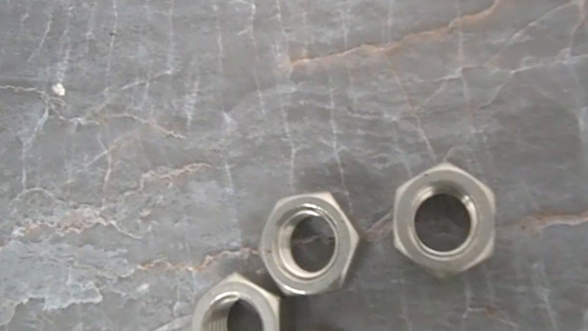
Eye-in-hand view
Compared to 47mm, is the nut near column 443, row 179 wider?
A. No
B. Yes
A
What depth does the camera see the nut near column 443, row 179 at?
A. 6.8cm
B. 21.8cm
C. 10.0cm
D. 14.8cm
C
